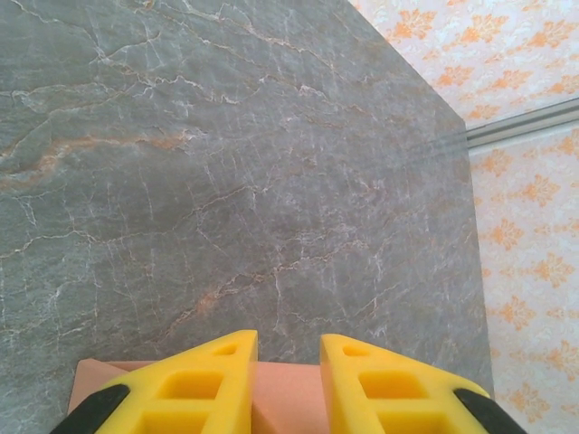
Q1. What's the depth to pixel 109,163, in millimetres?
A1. I'd estimate 189 mm.

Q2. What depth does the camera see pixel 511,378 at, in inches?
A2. Close to 23.0 in.

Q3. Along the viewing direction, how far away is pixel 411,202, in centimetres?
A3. Somewhere near 45.2 cm.

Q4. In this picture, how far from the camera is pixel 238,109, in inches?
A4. I'd estimate 10.3 in.

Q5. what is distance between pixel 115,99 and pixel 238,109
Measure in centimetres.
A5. Straight line: 8.9 cm.

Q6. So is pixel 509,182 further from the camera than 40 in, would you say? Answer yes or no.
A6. no

